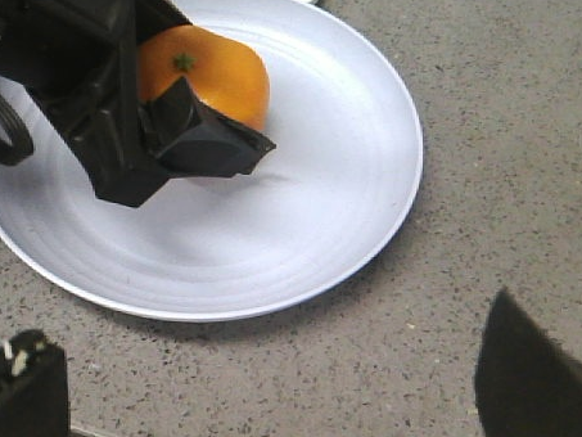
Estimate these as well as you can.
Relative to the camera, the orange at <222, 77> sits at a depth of 11.4 in.
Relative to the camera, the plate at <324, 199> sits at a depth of 12.9 in.
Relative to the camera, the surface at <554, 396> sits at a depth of 3.6 in.
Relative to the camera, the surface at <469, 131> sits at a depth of 14.8 in.
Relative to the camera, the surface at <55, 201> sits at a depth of 12.4 in.
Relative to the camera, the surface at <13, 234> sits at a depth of 10.7 in.
